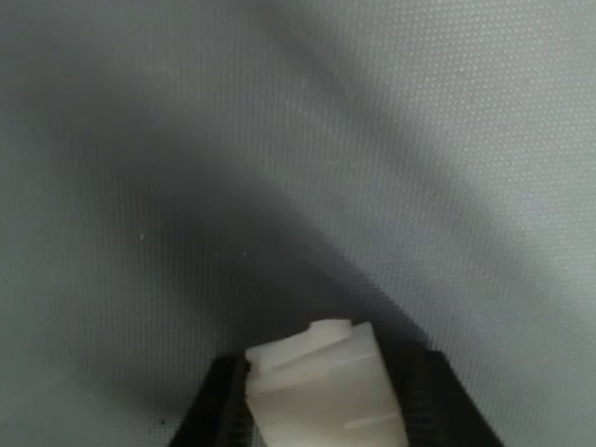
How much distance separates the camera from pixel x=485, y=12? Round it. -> About 9 cm from the camera.
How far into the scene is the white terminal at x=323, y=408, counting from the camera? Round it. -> Maybe 11 cm.
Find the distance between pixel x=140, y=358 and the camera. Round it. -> Roughly 12 cm from the viewpoint.
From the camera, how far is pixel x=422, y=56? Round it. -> Pixel x=422, y=56 sits about 10 cm away.
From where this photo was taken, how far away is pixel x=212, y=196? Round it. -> Approximately 11 cm.
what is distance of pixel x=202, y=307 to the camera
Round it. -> Roughly 11 cm.
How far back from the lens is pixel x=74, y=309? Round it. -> Depth: 12 cm.
